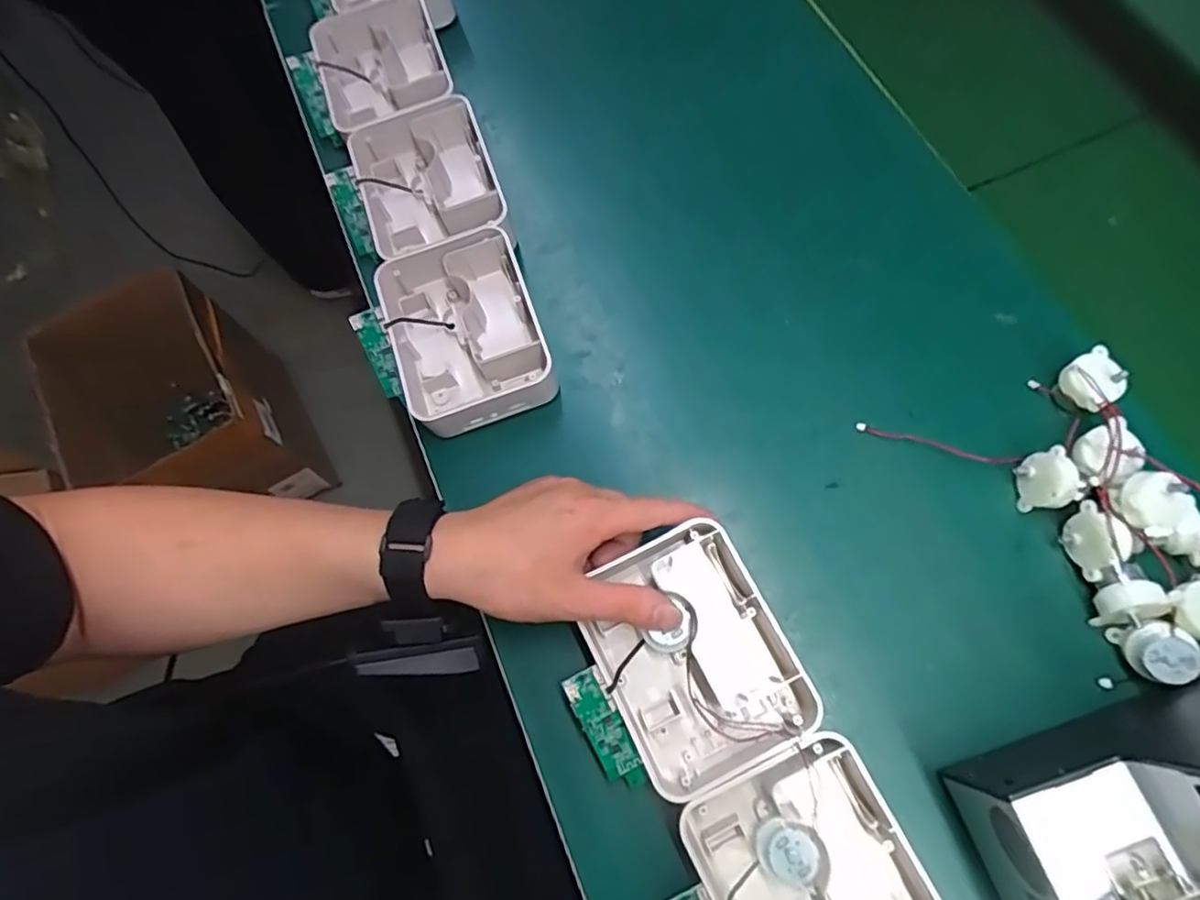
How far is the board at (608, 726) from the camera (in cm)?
35.5
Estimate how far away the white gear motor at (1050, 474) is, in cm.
38.8
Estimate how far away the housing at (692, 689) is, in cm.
36.9
